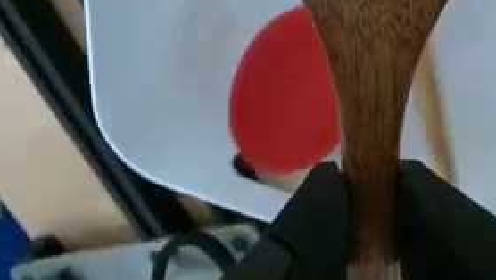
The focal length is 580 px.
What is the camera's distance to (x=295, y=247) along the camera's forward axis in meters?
0.073

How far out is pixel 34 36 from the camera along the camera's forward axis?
0.950ft

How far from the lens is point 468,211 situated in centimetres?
8.1

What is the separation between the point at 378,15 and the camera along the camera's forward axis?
8.1cm

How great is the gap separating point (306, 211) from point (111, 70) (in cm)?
12.1

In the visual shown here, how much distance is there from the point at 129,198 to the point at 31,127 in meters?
0.073

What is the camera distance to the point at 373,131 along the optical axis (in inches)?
3.47

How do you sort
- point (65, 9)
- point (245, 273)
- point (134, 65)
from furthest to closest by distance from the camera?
point (65, 9)
point (134, 65)
point (245, 273)

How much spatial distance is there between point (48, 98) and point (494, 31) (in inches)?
8.63

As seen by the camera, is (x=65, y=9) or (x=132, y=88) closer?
(x=132, y=88)

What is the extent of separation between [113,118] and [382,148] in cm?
12.8

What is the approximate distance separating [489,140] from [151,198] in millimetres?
171

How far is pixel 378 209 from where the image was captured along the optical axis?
0.093 metres

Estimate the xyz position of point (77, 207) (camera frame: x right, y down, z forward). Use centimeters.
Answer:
(-10.0, 3.9, 36.3)

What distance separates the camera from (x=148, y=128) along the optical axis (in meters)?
0.206

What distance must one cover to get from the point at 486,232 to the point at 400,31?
30 mm

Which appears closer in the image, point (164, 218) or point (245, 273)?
point (245, 273)

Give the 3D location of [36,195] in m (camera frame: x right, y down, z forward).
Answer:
(-0.128, 0.033, 0.377)

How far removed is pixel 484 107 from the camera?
0.219 m

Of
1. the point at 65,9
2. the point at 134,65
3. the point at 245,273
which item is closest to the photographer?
the point at 245,273

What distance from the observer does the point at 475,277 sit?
6.3 cm

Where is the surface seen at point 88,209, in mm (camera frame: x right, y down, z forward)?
(-92, 40, 359)
